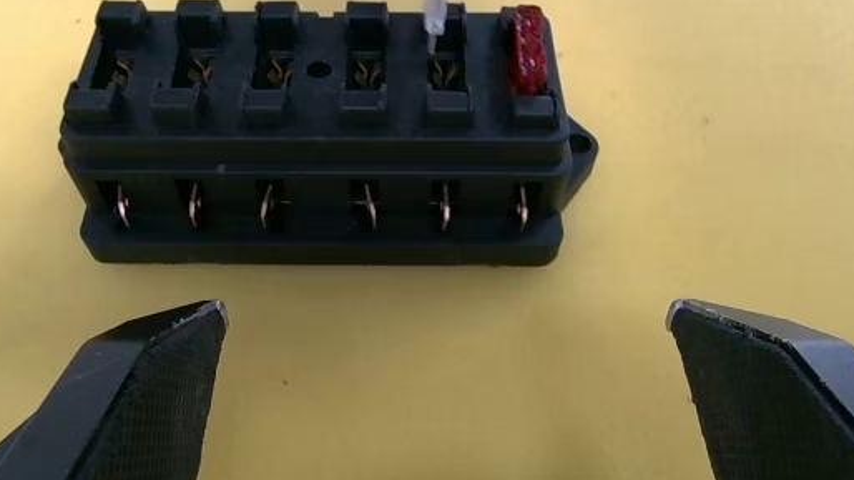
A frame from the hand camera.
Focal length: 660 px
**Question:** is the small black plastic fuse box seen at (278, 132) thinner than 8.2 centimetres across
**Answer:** yes

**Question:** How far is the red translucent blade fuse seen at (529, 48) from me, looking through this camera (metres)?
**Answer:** 0.124 metres

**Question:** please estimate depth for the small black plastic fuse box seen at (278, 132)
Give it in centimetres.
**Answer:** 12.0 centimetres

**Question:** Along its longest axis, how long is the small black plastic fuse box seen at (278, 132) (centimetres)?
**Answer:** 10.7 centimetres

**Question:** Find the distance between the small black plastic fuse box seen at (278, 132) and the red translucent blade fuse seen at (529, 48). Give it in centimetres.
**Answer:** 5.0 centimetres

